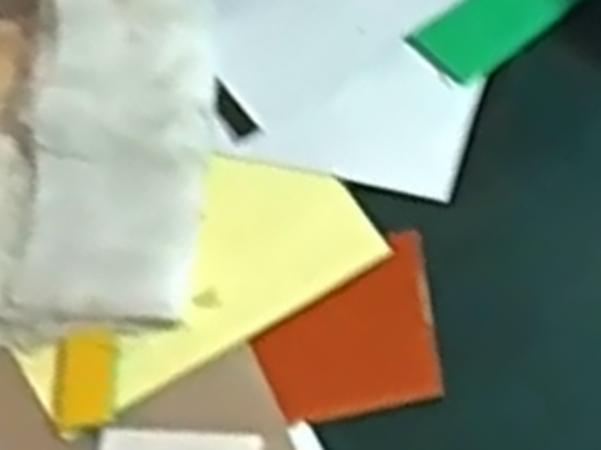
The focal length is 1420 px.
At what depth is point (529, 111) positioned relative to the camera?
41.4 cm

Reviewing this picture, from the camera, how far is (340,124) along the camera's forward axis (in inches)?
16.65

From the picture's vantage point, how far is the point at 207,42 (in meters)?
0.435

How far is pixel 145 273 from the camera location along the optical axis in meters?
0.401

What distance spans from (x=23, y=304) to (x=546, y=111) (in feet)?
0.511

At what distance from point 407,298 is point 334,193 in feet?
0.133

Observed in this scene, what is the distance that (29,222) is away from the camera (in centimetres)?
42.0

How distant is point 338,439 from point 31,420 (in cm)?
8.2

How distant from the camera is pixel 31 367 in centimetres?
40.1

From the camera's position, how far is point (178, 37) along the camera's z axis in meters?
0.434

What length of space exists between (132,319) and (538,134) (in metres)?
0.125

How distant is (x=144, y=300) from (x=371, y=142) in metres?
0.079

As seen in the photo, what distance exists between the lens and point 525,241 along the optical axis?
0.393 m

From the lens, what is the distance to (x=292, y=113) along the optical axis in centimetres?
42.7

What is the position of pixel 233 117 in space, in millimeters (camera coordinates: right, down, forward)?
(-19, -31, 426)

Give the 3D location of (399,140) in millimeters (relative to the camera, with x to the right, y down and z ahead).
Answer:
(29, -25, 416)

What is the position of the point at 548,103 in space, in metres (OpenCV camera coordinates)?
(0.072, -0.036, 0.414)

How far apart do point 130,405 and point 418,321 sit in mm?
79
